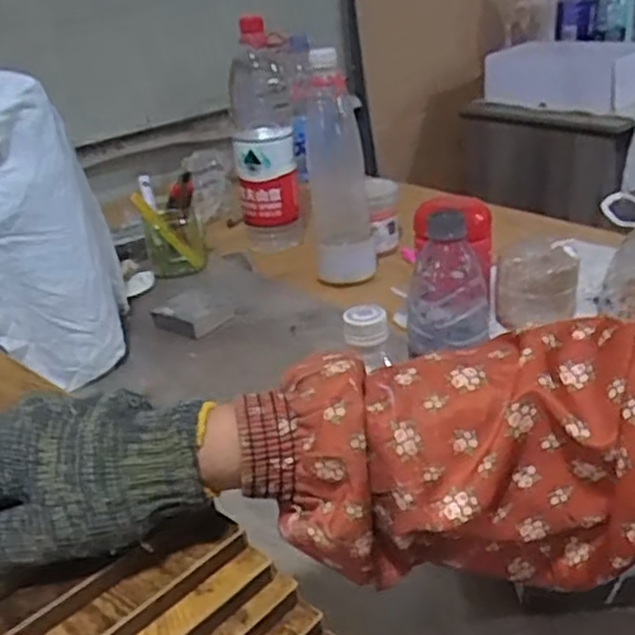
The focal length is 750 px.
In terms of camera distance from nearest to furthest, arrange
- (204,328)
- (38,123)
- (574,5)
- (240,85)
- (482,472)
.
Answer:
(482,472) → (38,123) → (204,328) → (240,85) → (574,5)

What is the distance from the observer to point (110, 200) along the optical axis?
145.0 cm

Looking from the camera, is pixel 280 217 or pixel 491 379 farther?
pixel 280 217

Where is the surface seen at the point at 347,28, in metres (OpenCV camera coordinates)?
(0.054, -0.519, 1.408)

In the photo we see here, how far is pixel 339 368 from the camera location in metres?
0.344

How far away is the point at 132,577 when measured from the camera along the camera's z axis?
0.343m

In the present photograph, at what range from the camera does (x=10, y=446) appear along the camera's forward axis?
0.323 meters

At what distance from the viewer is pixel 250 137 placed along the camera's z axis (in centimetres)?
104.2

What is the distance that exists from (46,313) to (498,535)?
567mm

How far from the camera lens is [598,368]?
0.329 metres

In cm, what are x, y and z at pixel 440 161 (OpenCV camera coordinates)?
(26.7, -33.6, 167.4)

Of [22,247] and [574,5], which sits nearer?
[22,247]

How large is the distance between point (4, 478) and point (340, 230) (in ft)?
2.429

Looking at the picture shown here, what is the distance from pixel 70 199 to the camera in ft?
2.427

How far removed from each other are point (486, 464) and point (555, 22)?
1.637 meters

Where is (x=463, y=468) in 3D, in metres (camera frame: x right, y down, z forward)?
(0.065, 0.068, 0.333)

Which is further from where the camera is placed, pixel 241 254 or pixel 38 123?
pixel 241 254

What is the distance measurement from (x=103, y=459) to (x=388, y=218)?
76.9cm

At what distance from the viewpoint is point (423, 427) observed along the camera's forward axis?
0.337m

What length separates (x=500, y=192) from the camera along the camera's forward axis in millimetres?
1639

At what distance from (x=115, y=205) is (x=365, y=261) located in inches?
26.58

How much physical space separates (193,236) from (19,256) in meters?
0.319

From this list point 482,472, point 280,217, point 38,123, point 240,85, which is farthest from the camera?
point 280,217
